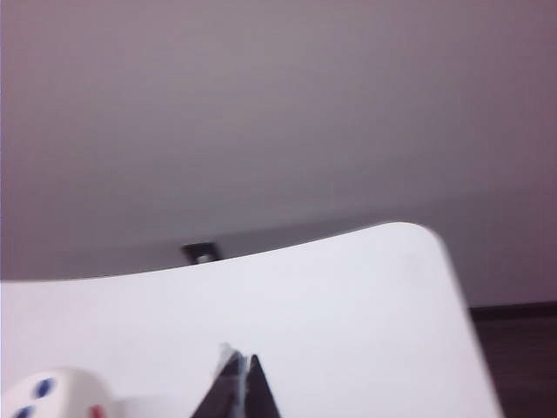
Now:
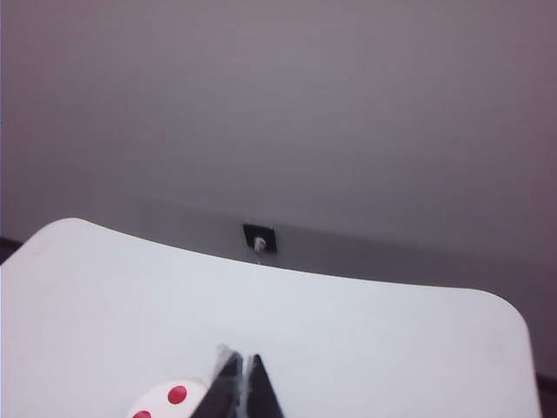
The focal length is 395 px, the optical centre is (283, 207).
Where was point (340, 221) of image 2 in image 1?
[271, 213]
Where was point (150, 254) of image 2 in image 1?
[59, 294]
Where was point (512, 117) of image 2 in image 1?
[385, 61]
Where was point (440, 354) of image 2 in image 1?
[361, 293]
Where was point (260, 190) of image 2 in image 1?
[183, 206]
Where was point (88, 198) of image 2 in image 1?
[15, 270]
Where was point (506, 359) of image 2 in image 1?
[424, 277]
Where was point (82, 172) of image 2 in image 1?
[0, 245]
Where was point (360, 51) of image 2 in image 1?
[225, 36]
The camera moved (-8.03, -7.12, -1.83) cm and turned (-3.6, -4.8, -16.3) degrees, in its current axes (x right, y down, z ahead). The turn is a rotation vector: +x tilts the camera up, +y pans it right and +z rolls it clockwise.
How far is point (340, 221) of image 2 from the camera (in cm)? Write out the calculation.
Same point in image 1: (271, 213)
Lens distortion: small
Corrected for the turn = (271, 213) rotated by (3.6, 4.8, 16.3) degrees = (306, 190)
Shift in x = 306 - 340 = -34 px
Pixels from centre = 306 - 283 = 23 px
Depth = (focal length * move right - pixels from centre * move ahead) / shift = (395 * (-8.03) - 23 * (-1.83)) / (-34) = (-3171.85 - (-42.09)) / (-34) = -3129.76 / (-34) = 92.1 cm
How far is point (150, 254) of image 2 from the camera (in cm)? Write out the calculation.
Same point in image 1: (59, 294)
Lens distortion: small
Corrected for the turn = (59, 294) rotated by (3.6, 4.8, 16.3) degrees = (91, 207)
Shift in x = 91 - 150 = -59 px
Pixels from centre = 91 - 283 = -192 px
Depth = (focal length * move right - pixels from centre * move ahead) / shift = (395 * (-8.03) - (-192) * (-1.83)) / (-59) = (-3171.85 - 351.36) / (-59) = -3523.21 / (-59) = 59.7 cm
